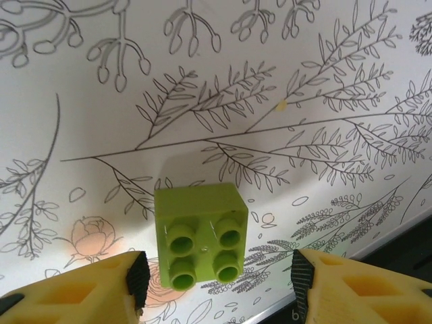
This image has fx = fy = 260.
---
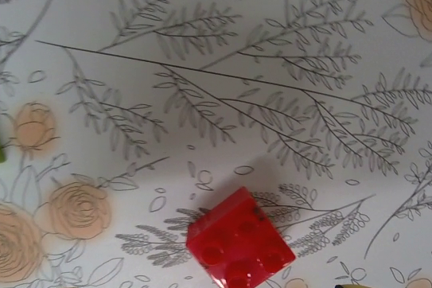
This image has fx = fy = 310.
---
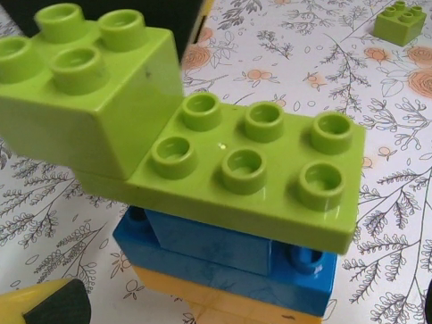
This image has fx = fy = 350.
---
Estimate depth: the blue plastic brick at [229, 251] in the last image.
Maybe 3.2 inches.
